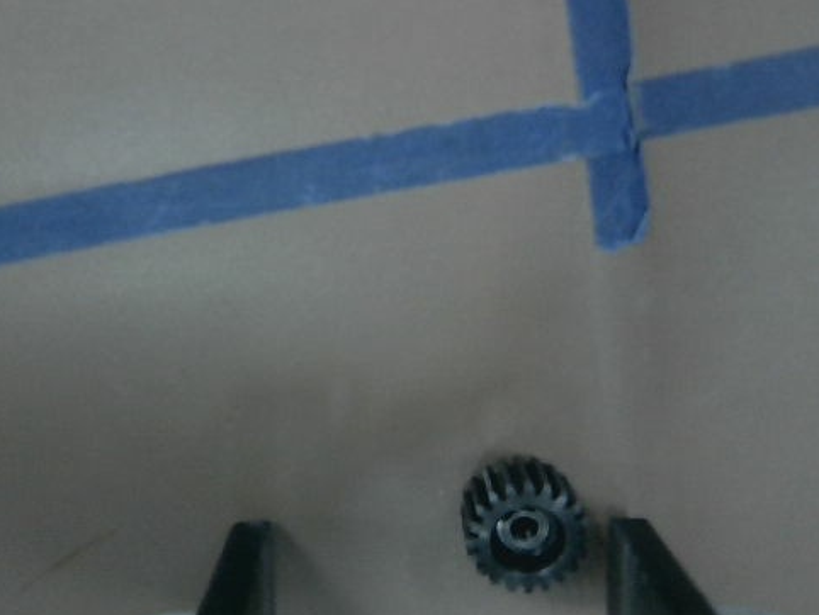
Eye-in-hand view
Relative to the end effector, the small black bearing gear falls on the right.
